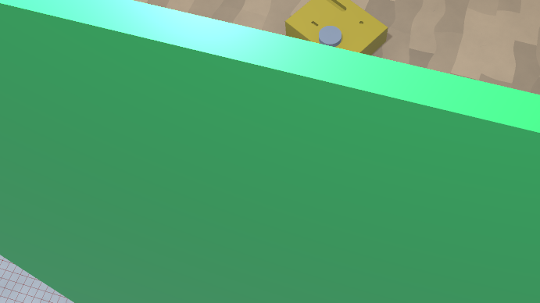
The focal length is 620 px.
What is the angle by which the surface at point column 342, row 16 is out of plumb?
90°.
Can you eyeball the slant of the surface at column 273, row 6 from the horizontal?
0°.
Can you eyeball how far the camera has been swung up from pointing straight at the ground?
26°.
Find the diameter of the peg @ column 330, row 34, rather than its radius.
32 millimetres.
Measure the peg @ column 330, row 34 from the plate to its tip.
9 millimetres.
